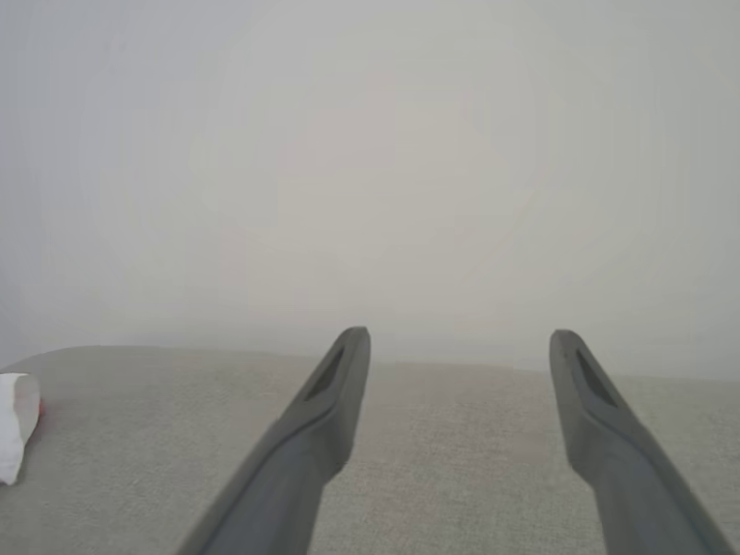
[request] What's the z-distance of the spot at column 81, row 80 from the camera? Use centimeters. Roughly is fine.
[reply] Around 60 cm.
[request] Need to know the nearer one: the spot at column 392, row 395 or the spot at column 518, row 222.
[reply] The spot at column 392, row 395.
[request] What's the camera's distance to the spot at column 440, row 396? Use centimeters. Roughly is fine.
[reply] Around 38 cm.
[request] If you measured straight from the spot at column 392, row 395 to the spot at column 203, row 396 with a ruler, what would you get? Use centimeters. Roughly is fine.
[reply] Around 18 cm.
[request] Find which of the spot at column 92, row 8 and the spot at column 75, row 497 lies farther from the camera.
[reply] The spot at column 92, row 8.
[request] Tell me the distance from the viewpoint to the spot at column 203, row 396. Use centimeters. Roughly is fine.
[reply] Around 45 cm.
